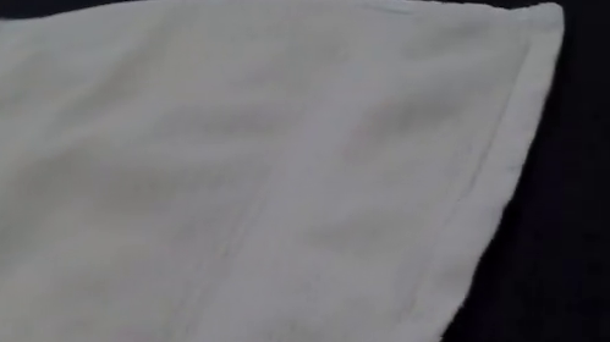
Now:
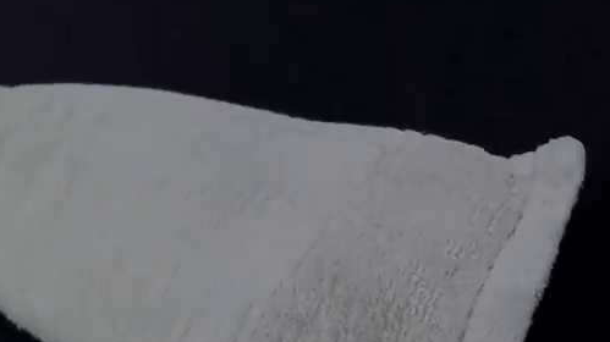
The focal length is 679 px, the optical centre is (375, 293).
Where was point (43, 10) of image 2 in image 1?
out of view
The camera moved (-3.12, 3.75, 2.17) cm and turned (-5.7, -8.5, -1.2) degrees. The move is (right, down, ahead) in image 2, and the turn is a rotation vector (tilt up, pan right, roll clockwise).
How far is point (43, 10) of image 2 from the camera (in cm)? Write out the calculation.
In image 1: out of view, so can't triangulate
Estimated depth ~ 36.6 cm
